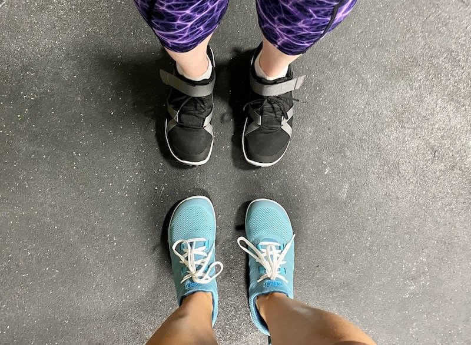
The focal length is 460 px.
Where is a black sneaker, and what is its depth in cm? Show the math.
Position in the image: (269, 117)
Endpoints: (261, 44), (262, 166)
Size in the image = sqrt((262 - 261)^2 + (166 - 44)^2) = 122 px
Real size ≈ 23.3 cm
Distance = focal length * real size / size in the image = 460 * 23.3 / 122 = 87.9 cm
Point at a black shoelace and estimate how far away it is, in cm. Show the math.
Position in the image: (272, 109)
Endpoints: (244, 111), (301, 101)
Size in the image = sqrt((301 - 244)^2 + (111 - 101)^2) = 58 px
Real size ≈ 10.8 cm
Distance = focal length * real size / size in the image = 460 * 10.8 / 58 = 85.7 cm
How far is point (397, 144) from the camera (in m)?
0.919
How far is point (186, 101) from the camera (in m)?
0.847
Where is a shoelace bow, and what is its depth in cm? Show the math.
Position in the image: (268, 257)
Endpoints: (240, 236), (287, 280)
Size in the image = sqrt((287 - 240)^2 + (280 - 236)^2) = 64 px
Real size ≈ 12.4 cm
Distance = focal length * real size / size in the image = 460 * 12.4 / 64 = 89.1 cm
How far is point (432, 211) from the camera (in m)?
0.921
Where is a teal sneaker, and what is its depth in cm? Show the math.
Position in the image: (268, 253)
Endpoints: (268, 200), (268, 335)
Size in the image = 335 - 200 = 135 px
Real size ≈ 26.6 cm
Distance = focal length * real size / size in the image = 460 * 26.6 / 135 = 90.6 cm
